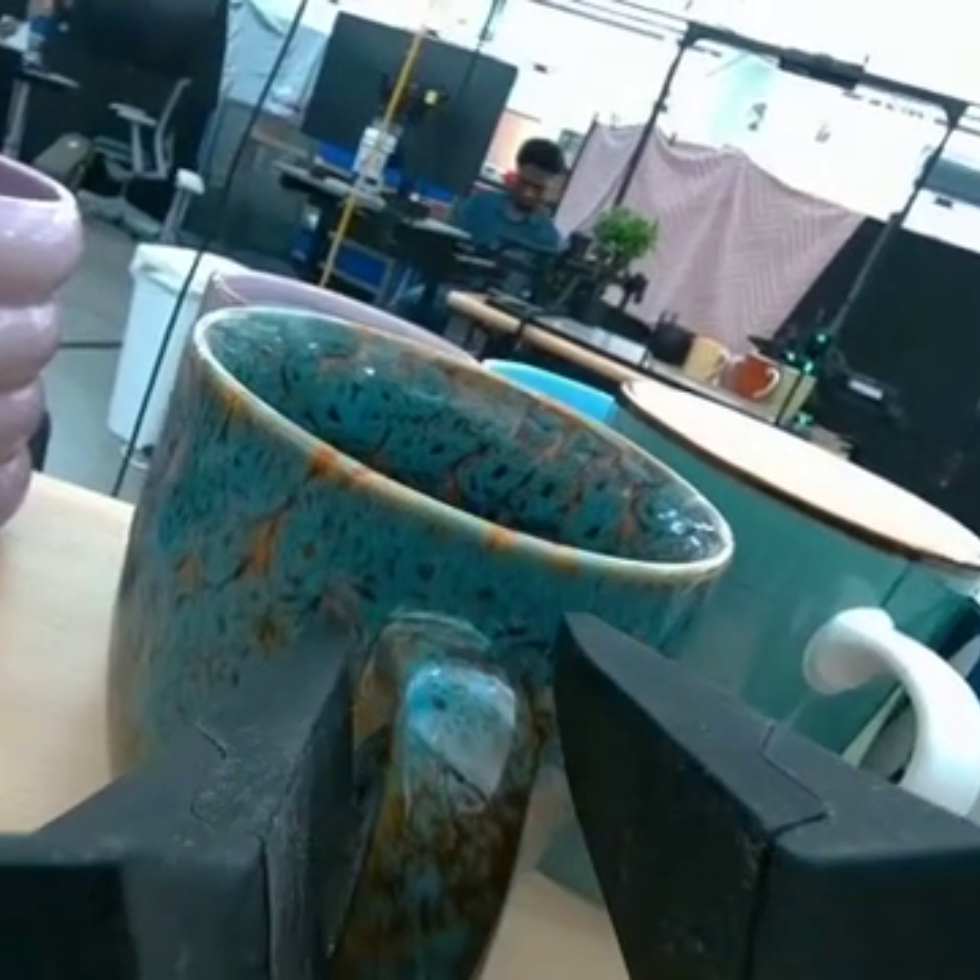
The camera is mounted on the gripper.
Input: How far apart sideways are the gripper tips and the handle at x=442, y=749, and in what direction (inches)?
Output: 0.2 inches to the left
